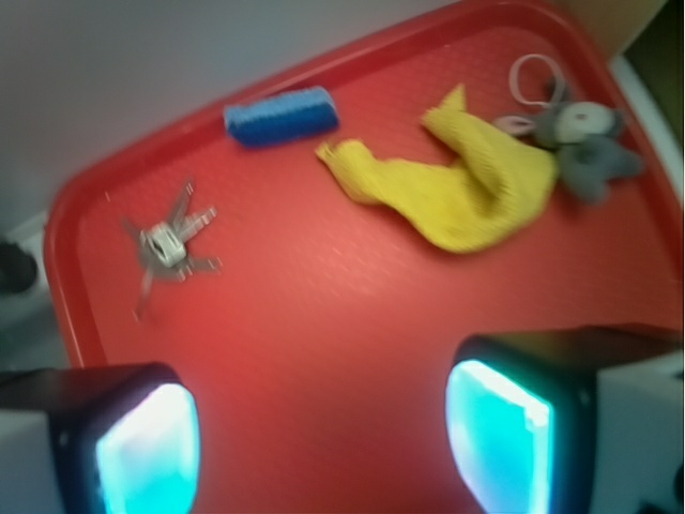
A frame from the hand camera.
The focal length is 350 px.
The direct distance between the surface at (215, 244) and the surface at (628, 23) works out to 30.1 cm.
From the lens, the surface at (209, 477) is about 22.4 cm away.
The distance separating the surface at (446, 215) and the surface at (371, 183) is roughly 4.8 cm.
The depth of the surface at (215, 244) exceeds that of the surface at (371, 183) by 3.7 cm.
